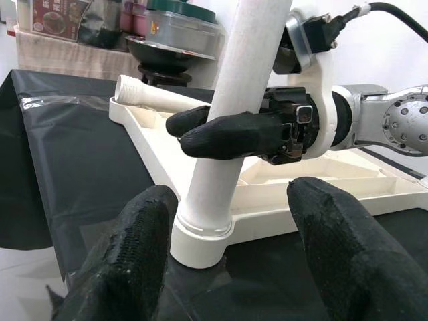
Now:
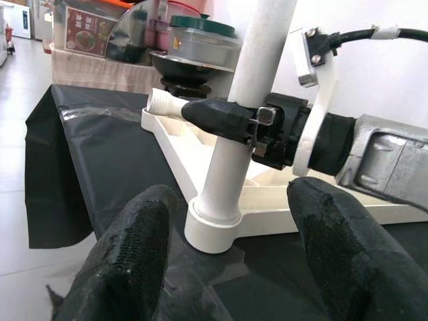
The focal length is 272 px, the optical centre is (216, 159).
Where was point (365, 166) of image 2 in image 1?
moved
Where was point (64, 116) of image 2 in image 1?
[24, 105]
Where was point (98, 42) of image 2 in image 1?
[69, 25]
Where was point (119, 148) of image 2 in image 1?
[87, 140]
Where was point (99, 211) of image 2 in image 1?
[59, 215]
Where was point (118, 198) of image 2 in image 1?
[82, 199]
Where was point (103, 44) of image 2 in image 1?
[75, 27]
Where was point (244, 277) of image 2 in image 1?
[226, 288]
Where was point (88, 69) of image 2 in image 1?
[59, 54]
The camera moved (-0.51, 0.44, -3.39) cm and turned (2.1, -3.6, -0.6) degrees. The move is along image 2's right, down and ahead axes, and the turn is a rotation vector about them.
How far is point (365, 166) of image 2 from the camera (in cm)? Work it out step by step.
Match in image 1: it moved, so can't triangulate
Depth ≈ 18.0 cm
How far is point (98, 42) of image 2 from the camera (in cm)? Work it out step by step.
Match in image 1: (69, 25)
Lens distortion: small
Without the rotation = (69, 25) rotated by (-2.1, 3.6, 0.6) degrees = (94, 40)
Parallax in x = 94 - 98 = -4 px, too small to triangulate
Depth ≈ 129.1 cm
